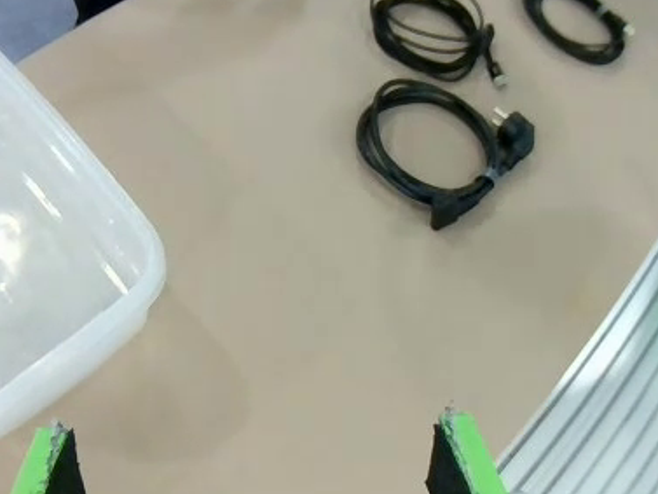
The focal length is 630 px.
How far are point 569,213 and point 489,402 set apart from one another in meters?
0.23

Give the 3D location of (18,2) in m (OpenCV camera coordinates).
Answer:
(-0.990, -0.816, 1.790)

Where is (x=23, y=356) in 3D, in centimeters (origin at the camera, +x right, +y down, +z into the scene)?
(-24.1, 8.6, 45.6)

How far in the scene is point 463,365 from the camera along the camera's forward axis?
53.2 cm

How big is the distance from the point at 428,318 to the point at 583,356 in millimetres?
296

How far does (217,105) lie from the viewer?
23.84 inches

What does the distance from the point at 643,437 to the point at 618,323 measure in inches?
5.80

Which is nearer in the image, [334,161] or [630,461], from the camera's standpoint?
[334,161]

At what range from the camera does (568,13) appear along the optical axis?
2.587 ft

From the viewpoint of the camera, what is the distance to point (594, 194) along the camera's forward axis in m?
0.65

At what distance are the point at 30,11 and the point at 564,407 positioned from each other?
1890 millimetres

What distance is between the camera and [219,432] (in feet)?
1.54

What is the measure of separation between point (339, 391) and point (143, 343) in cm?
16.2

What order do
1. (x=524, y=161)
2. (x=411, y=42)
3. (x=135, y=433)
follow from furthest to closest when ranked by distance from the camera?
(x=411, y=42)
(x=524, y=161)
(x=135, y=433)

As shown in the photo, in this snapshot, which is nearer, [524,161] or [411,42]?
[524,161]

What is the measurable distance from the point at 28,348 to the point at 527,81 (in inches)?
23.61

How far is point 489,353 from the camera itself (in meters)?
0.54

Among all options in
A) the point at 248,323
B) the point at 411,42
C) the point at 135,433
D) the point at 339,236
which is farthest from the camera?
the point at 411,42

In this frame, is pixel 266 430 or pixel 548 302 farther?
pixel 548 302

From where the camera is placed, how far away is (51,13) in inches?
70.57

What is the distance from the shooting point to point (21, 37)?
1731 millimetres

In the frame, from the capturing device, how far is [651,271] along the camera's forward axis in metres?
0.80

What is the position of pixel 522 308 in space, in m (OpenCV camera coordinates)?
(0.180, 0.055, 0.568)
